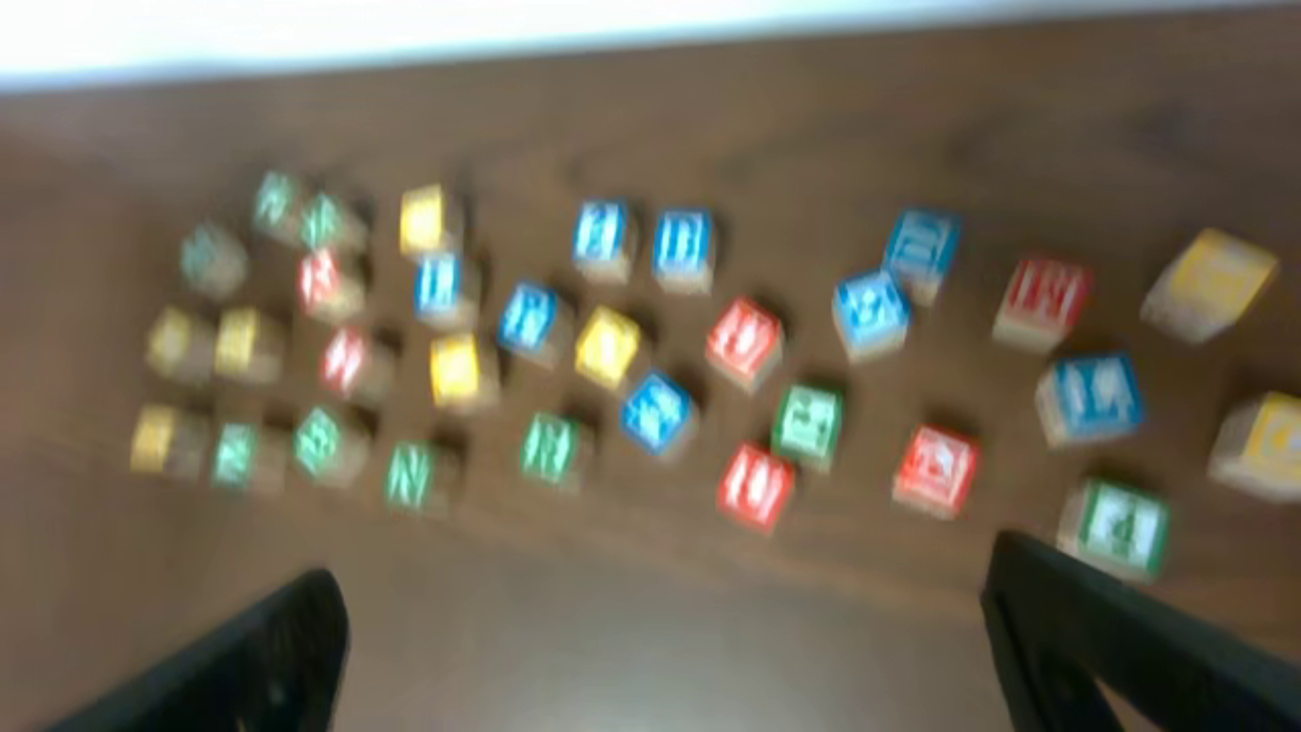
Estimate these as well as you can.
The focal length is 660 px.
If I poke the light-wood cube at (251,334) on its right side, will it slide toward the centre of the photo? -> no
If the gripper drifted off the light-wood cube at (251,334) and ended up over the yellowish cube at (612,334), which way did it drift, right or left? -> right
